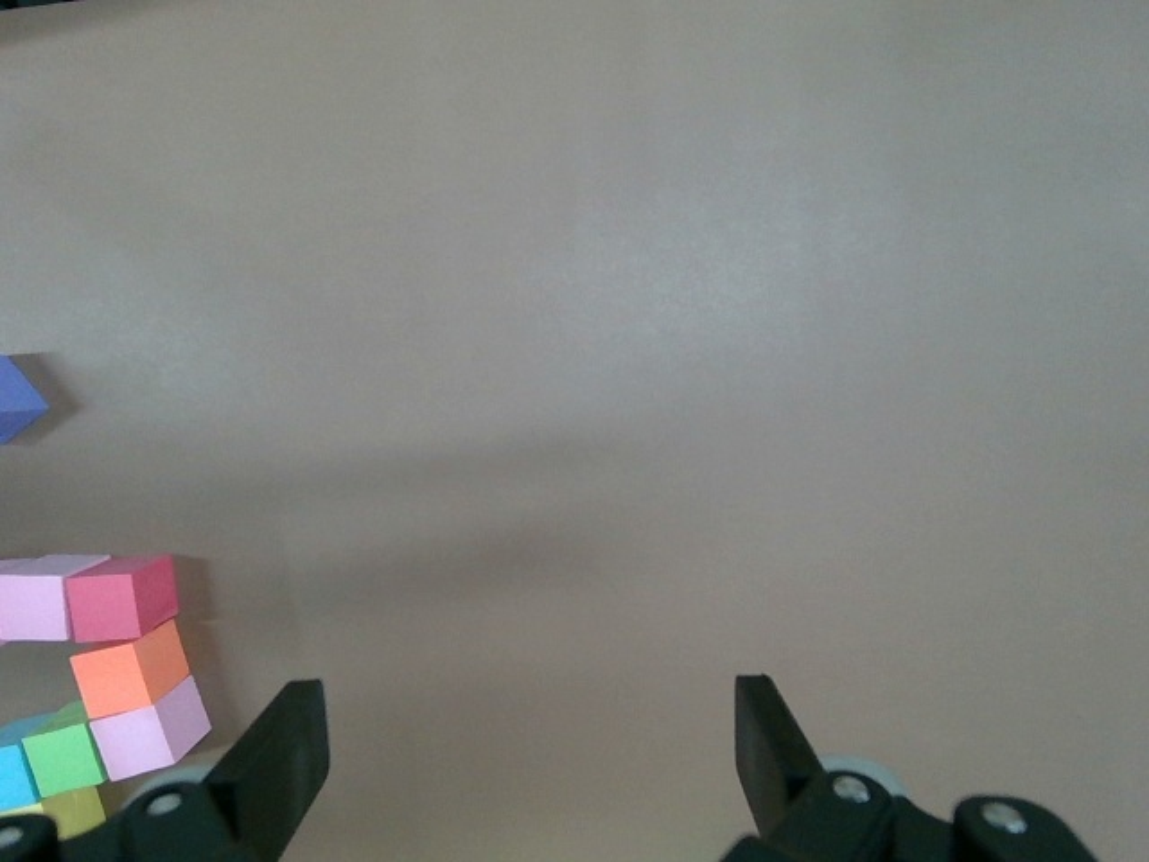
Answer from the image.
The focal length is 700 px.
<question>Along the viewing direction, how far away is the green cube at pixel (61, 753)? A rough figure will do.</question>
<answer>0.63 m</answer>
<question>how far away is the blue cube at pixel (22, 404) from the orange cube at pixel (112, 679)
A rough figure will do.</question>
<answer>0.26 m</answer>
